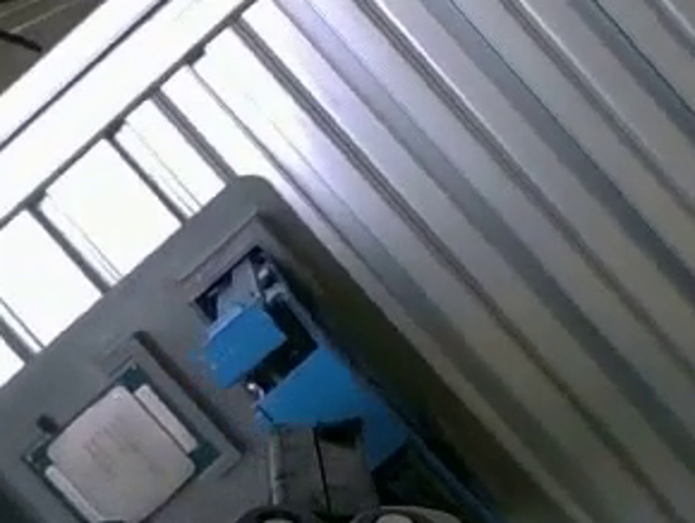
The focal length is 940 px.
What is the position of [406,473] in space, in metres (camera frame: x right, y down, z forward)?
(0.011, 0.043, 0.200)

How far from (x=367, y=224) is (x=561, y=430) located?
106mm

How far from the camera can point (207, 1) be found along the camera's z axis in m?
0.334

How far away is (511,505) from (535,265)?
8.9cm

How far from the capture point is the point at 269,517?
11.6 centimetres

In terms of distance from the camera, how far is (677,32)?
1.159ft

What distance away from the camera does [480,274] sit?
35.7 centimetres

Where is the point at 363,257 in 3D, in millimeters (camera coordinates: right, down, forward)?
(5, -2, 353)

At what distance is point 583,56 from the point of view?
351 millimetres

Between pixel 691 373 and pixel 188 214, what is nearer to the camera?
pixel 188 214

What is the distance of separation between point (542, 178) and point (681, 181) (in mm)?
51

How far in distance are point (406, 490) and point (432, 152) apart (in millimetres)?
175

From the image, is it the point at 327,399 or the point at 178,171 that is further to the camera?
the point at 178,171

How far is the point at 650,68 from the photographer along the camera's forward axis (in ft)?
1.162

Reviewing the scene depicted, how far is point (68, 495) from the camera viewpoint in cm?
33.3

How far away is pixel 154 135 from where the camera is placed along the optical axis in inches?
13.34

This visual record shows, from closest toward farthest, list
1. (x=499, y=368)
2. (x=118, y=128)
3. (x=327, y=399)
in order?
(x=327, y=399)
(x=118, y=128)
(x=499, y=368)

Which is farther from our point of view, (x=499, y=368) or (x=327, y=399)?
(x=499, y=368)

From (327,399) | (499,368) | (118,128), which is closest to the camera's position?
(327,399)

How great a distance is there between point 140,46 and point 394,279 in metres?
0.127

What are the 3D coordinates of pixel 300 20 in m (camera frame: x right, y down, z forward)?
(-0.017, -0.089, 0.340)

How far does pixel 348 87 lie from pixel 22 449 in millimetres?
176

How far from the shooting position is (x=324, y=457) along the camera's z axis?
0.151m
